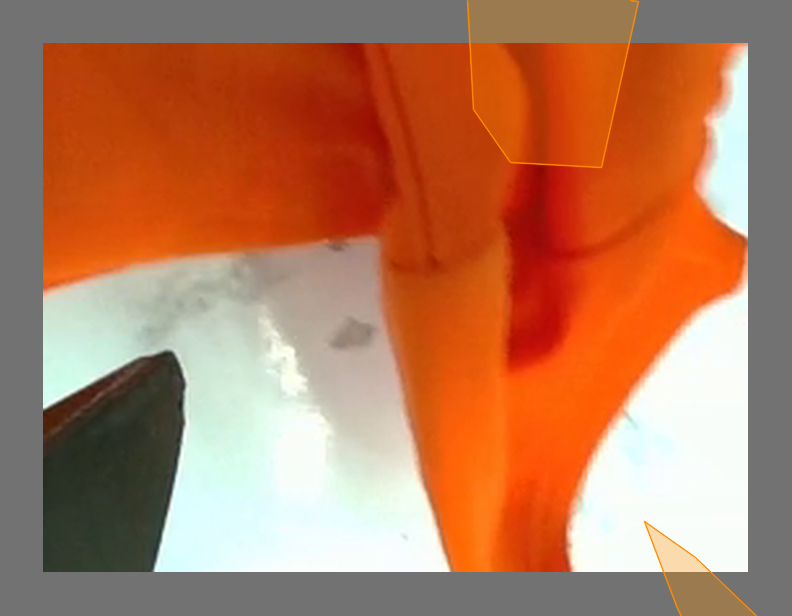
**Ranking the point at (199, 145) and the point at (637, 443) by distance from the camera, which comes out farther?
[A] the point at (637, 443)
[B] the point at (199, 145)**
[A]

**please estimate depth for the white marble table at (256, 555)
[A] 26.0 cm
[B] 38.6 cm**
[A]

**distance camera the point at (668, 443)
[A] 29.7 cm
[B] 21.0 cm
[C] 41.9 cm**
[A]

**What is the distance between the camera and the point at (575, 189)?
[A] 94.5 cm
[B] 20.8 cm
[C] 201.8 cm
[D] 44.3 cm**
[B]

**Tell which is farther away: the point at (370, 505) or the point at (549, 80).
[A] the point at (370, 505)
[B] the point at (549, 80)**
[A]

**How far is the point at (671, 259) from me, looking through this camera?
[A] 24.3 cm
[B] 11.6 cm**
[A]

